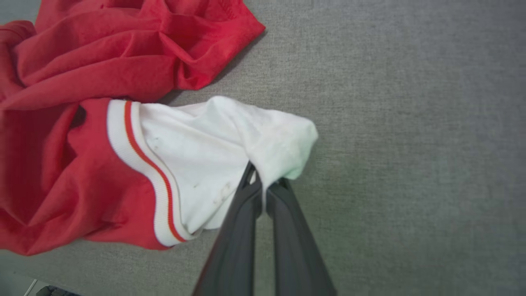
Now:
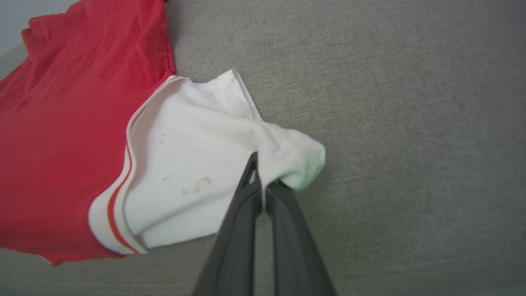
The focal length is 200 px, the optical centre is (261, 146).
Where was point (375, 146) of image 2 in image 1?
[413, 256]
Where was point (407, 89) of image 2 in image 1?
[469, 199]
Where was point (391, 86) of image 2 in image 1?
[453, 190]
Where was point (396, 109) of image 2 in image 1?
[449, 220]
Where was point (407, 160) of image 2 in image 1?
[441, 279]
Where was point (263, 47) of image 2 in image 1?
[311, 89]
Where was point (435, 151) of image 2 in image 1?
[471, 275]
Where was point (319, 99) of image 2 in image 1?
[366, 183]
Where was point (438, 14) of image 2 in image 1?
out of view
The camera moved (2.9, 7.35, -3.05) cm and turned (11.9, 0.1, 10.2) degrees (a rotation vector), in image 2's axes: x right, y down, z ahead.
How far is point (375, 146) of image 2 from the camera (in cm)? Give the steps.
Same point in image 1: (413, 256)
Lens distortion: too large to triangulate
Depth ≈ 13.5 cm
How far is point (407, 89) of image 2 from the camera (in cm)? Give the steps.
Same point in image 1: (469, 199)
Lens distortion: too large to triangulate
Depth ≈ 14.0 cm
